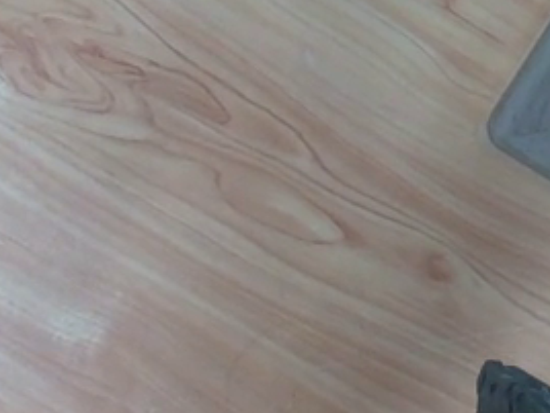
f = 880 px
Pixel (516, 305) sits 0.276 m from the camera.
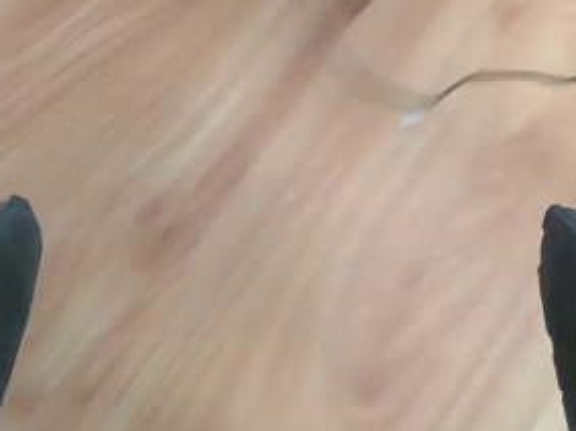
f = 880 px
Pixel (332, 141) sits 0.395 m from the camera.
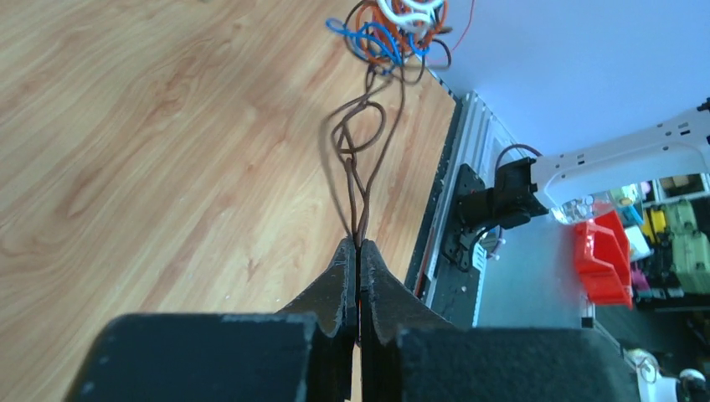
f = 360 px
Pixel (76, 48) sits 0.322 m from the camera.
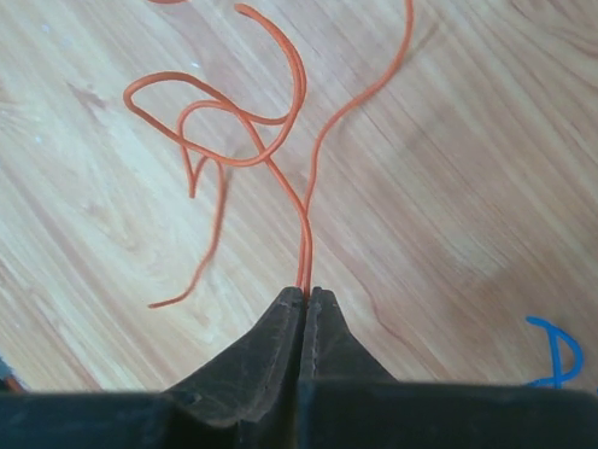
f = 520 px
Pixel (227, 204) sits 0.217 m from the camera.
